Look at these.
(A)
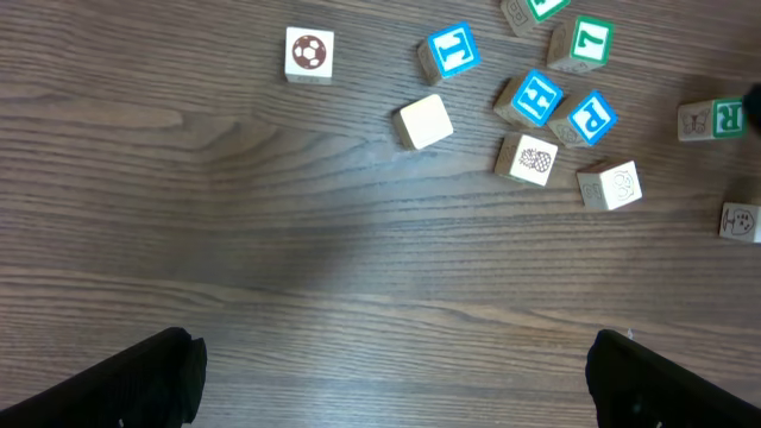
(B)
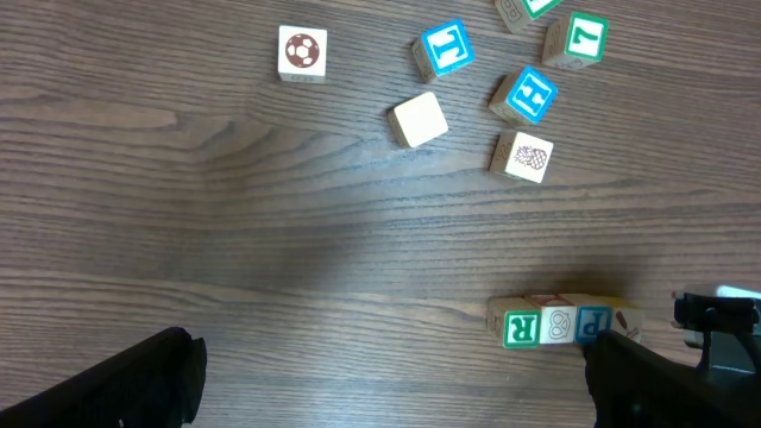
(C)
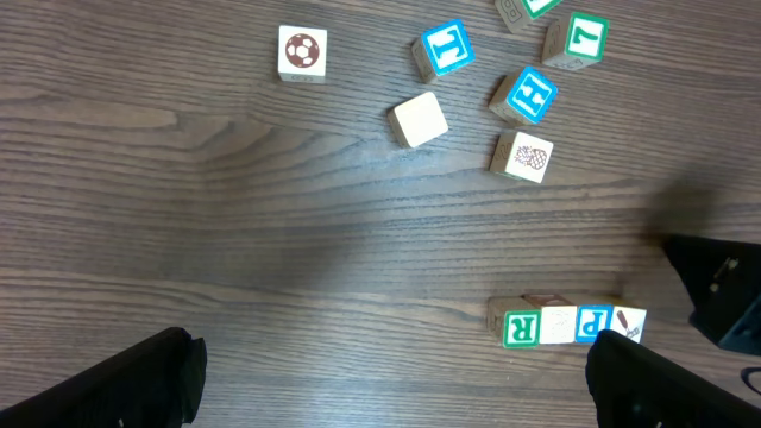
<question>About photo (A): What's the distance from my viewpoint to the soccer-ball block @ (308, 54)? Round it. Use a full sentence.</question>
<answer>The soccer-ball block @ (308, 54) lies at roughly 10 in from the camera.</answer>
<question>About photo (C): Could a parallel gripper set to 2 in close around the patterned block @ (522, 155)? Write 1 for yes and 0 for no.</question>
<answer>1</answer>
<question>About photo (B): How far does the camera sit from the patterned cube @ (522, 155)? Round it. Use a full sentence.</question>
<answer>The patterned cube @ (522, 155) is at a depth of 11 in.</answer>
